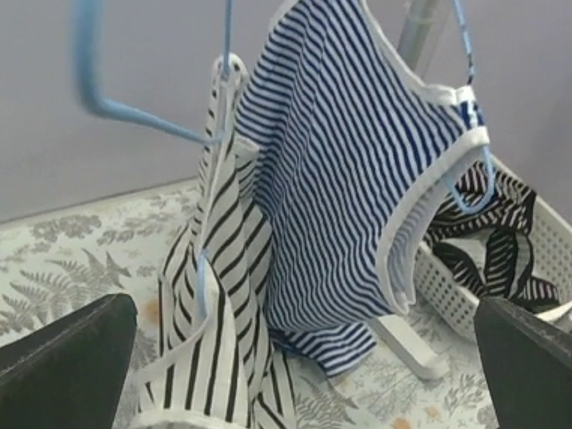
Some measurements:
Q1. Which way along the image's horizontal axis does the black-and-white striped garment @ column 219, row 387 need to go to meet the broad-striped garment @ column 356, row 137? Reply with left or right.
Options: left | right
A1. right

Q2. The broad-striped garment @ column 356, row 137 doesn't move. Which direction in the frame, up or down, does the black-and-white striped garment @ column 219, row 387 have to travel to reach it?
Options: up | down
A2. up

